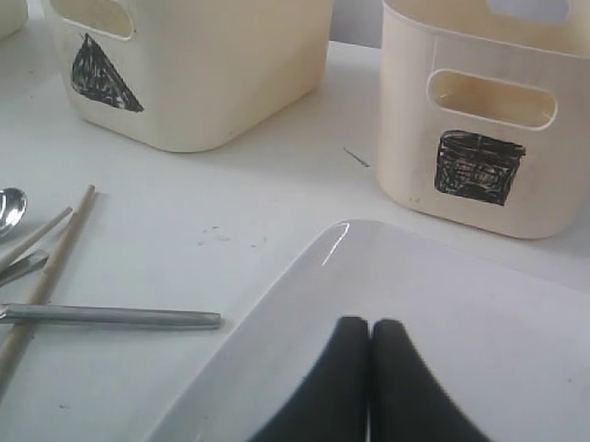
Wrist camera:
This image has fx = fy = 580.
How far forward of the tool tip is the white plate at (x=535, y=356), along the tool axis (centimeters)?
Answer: 18.0 cm
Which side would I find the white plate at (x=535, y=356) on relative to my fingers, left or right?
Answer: right
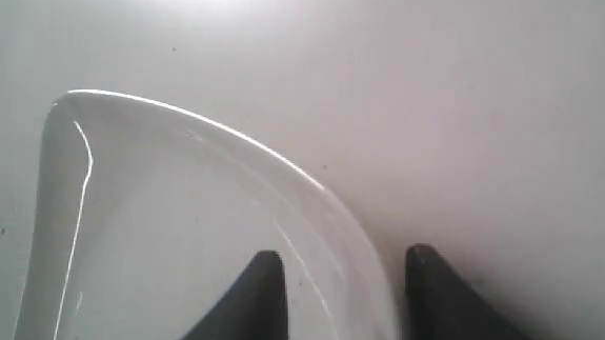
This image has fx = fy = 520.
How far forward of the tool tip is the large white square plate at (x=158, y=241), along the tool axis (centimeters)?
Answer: 5.5 cm
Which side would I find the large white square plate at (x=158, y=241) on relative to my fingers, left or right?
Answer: left
